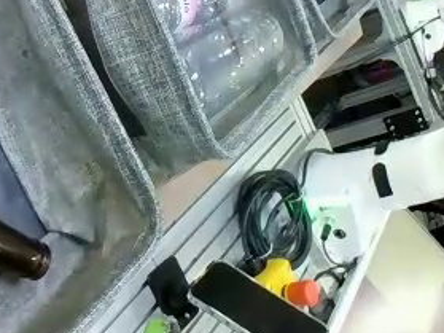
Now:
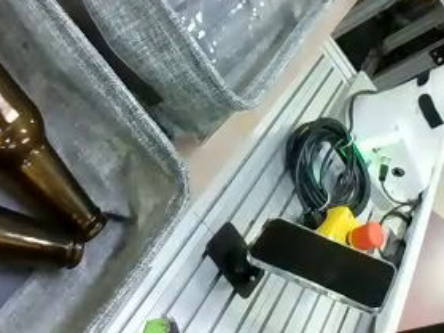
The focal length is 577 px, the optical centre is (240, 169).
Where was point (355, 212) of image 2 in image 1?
[293, 266]
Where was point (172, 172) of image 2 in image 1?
[146, 209]
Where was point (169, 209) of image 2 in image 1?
[138, 245]
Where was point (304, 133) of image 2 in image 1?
[258, 181]
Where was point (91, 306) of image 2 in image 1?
[47, 327]
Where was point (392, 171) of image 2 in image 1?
[334, 232]
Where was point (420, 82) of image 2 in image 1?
[378, 151]
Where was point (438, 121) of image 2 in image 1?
[387, 192]
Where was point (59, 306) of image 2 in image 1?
[13, 320]
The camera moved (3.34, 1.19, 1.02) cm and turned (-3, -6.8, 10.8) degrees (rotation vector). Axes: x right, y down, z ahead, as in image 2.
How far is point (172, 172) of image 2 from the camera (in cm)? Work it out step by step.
Match in image 1: (146, 209)
Lens distortion: small
Corrected for the turn = (146, 209) rotated by (3, 6.8, -10.8) degrees = (221, 189)
Shift in x = 221 − 172 = 49 px
Pixels from centre = 221 − 240 = -19 px
Depth = (focal length × move right − pixels from centre × move ahead) ÷ shift = (577 × 3.34 − (-19) × 1.02) ÷ 49 = (1927.18 − (-19.38)) ÷ 49 = 1946.56 ÷ 49 = 39.7 cm
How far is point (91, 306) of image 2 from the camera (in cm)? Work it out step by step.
Match in image 1: (47, 327)
Lens distortion: too large to triangulate
Depth by eye ≈ 35.6 cm
